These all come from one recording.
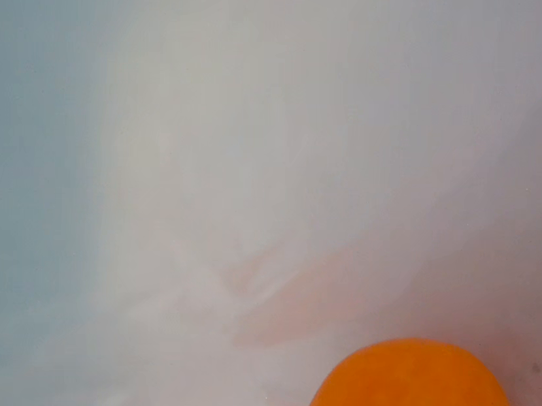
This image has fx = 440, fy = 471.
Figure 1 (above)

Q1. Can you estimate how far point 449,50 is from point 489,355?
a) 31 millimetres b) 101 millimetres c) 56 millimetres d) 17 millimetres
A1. b)

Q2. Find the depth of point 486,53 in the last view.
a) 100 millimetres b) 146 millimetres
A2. b)

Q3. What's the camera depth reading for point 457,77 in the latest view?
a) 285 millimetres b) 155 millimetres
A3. b)

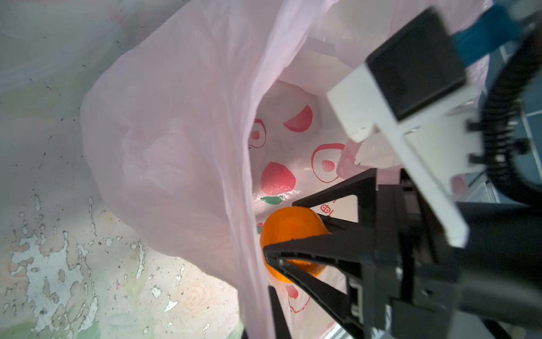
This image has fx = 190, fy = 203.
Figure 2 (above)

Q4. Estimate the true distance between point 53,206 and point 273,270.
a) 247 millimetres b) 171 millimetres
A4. a)

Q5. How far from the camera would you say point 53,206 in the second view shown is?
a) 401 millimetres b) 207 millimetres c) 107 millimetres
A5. b)

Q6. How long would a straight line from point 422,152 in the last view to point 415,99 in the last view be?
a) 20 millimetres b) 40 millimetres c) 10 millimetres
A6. a)

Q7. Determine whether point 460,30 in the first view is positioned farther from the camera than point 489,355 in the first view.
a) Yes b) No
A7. a)

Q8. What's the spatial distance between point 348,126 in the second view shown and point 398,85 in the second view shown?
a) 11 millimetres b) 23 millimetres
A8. b)

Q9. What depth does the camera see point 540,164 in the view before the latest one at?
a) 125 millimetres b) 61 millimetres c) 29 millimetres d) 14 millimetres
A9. a)

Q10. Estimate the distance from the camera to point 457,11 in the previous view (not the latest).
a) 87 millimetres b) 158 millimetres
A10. b)

